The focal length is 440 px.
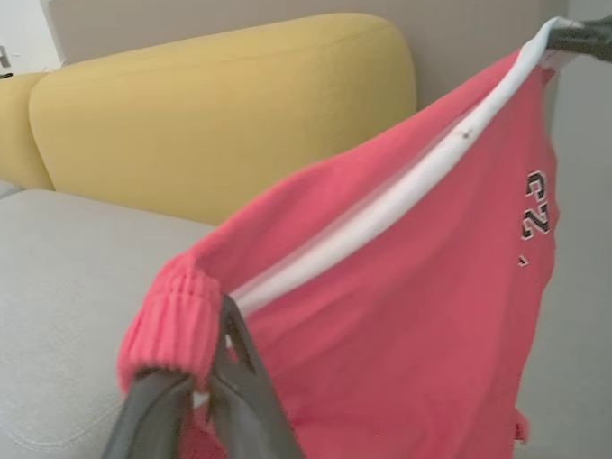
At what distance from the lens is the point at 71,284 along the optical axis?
70.2cm

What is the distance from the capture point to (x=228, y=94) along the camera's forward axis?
2.676 ft

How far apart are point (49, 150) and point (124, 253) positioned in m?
0.770

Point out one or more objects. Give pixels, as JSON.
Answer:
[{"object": "garment", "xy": [390, 337]}]

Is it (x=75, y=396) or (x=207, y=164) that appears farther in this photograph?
(x=207, y=164)

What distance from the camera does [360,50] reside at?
764 mm

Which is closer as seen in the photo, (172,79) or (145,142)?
(172,79)

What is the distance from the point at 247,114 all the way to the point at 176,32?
60.5cm

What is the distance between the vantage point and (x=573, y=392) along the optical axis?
43.1 centimetres

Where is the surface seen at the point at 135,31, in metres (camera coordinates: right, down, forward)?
(-0.510, -0.606, 1.309)

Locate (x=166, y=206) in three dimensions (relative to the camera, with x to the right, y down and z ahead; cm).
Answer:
(-34.2, -5.9, 105.8)

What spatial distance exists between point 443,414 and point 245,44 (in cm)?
76.8

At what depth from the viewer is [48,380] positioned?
0.514 meters

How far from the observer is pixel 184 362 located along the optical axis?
7.4cm

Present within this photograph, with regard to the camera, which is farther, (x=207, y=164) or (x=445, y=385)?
(x=207, y=164)

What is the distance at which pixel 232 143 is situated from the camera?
84.8 cm

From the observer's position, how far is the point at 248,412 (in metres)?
0.069

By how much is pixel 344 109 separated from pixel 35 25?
1483 mm
